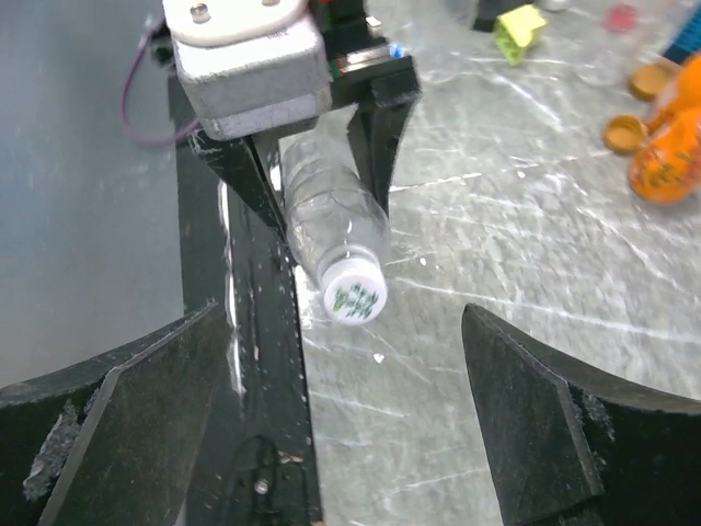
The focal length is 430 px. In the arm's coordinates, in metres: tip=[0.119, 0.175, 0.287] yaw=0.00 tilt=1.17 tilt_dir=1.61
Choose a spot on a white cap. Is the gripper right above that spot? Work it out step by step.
White cap: pixel (354, 285)
Going straight down, the gripper lands at: (383, 362)
Offset right in the picture ~ 0.000 m
Offset up in the picture ~ 0.019 m
Picture right, in the arm's axes = (cos(yaw), sin(yaw)) = (cos(0.00), sin(0.00)) = (1.000, 0.000)
Picture up, in the arm's axes = (-sin(yaw), cos(yaw)) = (0.000, 1.000)
Move = offset right * picture right + offset up * picture up = 0.000 * (1.000, 0.000) + 0.019 * (0.000, 1.000) = (0.000, 0.019) m
New position = tip + move = (0.119, 0.175) + (0.000, 0.019) = (0.119, 0.194) m
Distance to move = sqrt(0.000**2 + 0.019**2) = 0.019 m
Lined up (within 0.02 m)? 0.019 < 0.02, so yes
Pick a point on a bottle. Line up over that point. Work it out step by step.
Bottle: pixel (336, 221)
Going straight down, the gripper lands at: (383, 362)
Offset right in the picture ~ -0.012 m
Offset up in the picture ~ 0.058 m
Picture right, in the arm's axes = (cos(yaw), sin(yaw)) = (cos(0.00), sin(0.00)) = (1.000, 0.000)
Picture up, in the arm's axes = (-sin(yaw), cos(yaw)) = (0.000, 1.000)
Move = offset right * picture right + offset up * picture up = -0.012 * (1.000, 0.000) + 0.058 * (0.000, 1.000) = (-0.012, 0.058) m
New position = tip + move = (0.119, 0.175) + (-0.012, 0.058) = (0.107, 0.233) m
Distance to move = sqrt((-0.012)**2 + 0.058**2) = 0.059 m
Lined up to begin with (within 0.02 m)? 0.059 >= 0.02, so no
